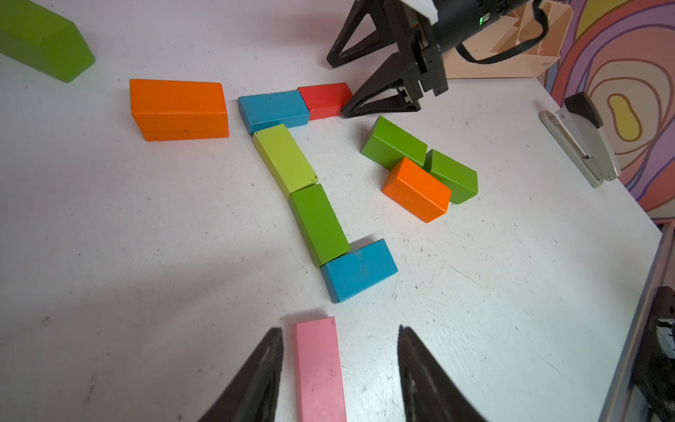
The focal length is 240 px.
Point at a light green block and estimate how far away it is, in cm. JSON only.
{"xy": [285, 158], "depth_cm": 20.2}
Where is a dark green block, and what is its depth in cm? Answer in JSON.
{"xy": [319, 222], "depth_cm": 19.1}
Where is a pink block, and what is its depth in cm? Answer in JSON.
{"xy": [317, 368], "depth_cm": 15.3}
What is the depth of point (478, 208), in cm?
28.6
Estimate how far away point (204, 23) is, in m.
0.246
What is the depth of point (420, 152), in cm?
24.2
